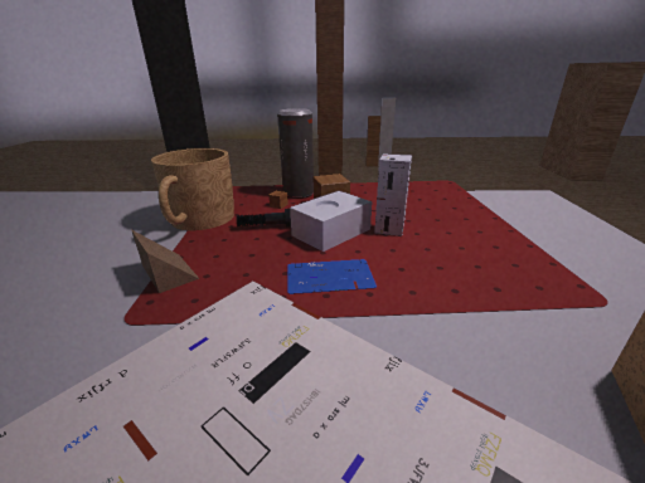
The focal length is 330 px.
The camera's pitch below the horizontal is 28°.
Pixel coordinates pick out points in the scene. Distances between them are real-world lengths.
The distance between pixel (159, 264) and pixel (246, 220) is 14.4 cm.
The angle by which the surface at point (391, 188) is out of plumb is 0°.
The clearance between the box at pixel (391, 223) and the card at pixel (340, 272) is 6.9 cm.
